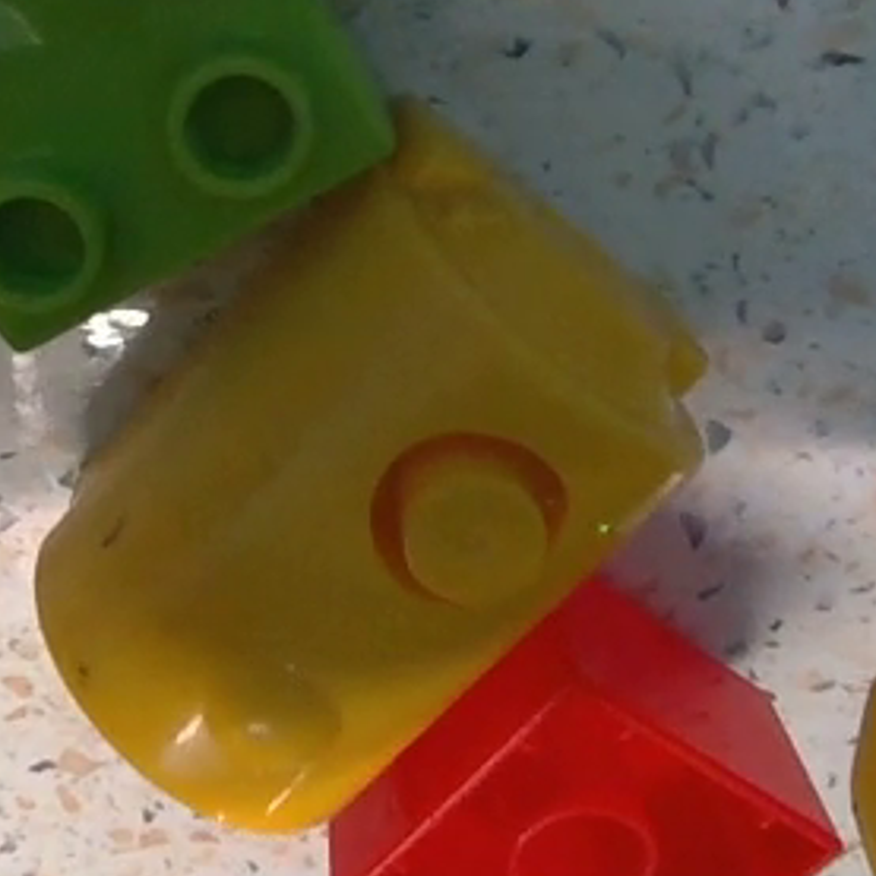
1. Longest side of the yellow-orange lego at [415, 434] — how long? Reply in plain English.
5.1 centimeters, roughly.
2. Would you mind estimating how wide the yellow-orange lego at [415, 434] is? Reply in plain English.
My estimate is 3.3 centimeters.
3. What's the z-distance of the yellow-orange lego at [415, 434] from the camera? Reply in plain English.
Depth: 8.2 centimeters.
